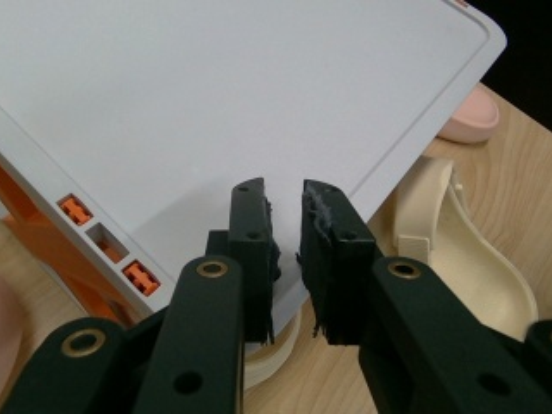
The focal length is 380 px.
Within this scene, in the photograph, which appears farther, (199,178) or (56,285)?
(56,285)

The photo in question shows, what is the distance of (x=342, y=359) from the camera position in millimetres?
274

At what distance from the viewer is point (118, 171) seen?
0.109 m

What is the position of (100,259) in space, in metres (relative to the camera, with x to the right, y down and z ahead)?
(-0.046, 0.014, 0.094)

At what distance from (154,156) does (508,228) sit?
38.6 centimetres

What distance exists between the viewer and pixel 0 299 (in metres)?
0.199

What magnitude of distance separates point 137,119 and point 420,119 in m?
0.111

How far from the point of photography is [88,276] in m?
0.130

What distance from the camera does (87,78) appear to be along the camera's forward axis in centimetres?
12.2

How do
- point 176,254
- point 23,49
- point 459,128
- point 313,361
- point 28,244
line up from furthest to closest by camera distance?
point 459,128 → point 313,361 → point 28,244 → point 23,49 → point 176,254

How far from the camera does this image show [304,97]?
5.78 inches

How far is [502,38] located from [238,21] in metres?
0.150

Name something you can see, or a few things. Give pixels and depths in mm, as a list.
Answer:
- shelf (183, 85): 133 mm

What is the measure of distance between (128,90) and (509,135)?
19.03 inches

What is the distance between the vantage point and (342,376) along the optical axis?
10.56 inches

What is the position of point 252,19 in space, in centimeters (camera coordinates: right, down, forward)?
(-1.1, -8.1, 16.2)

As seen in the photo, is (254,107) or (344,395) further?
(344,395)

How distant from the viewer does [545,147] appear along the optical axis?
48.0cm
